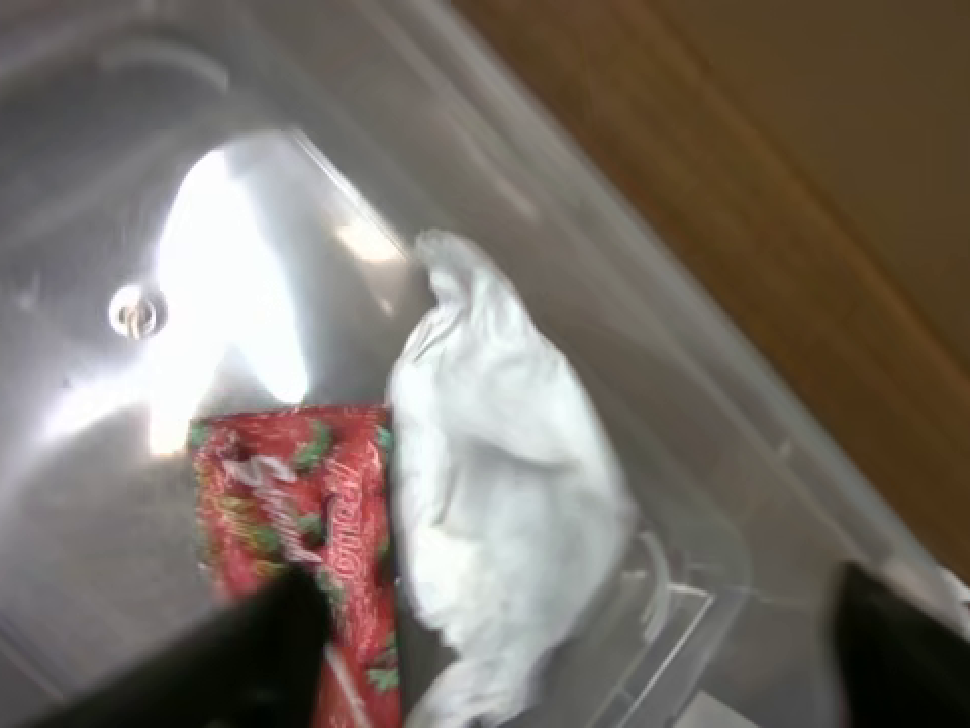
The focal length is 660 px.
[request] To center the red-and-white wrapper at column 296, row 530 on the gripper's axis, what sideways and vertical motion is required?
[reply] Left: 8.2 cm; down: 5.4 cm
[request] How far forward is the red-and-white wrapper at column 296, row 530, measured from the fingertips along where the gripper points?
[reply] 7.8 cm
